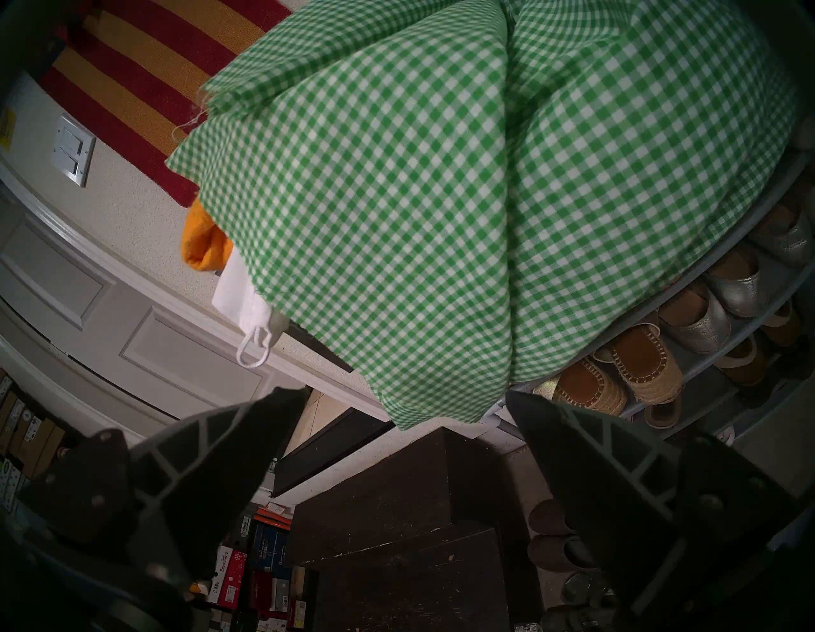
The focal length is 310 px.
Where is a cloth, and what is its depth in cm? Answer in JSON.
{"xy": [451, 185], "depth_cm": 10.6}
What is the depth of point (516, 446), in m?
1.053
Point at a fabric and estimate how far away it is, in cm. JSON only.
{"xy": [236, 299], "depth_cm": 18.7}
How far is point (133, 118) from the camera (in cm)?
39.4
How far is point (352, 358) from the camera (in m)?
0.177
